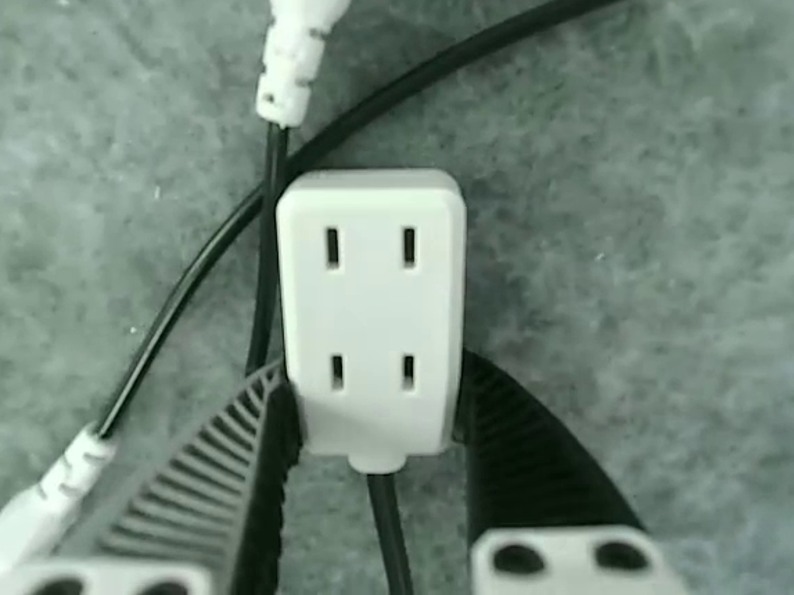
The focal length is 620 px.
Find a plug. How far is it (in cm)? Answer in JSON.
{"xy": [372, 240], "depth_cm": 9.3}
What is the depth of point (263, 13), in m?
0.102
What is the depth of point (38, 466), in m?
0.126
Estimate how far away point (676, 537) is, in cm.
14.8
